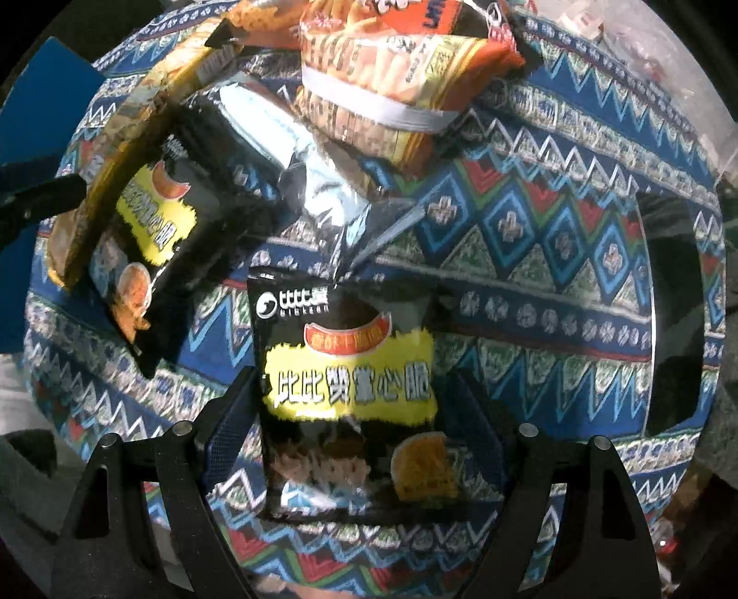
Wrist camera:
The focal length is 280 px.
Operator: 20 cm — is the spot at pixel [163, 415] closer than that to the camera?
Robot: Yep.
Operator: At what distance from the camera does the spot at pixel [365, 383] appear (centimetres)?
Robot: 9.1 cm.
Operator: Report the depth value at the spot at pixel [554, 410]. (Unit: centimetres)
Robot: 11.0 cm.
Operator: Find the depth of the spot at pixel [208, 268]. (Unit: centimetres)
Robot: 11.5 cm.
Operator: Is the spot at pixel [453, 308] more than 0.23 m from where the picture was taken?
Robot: Nope.
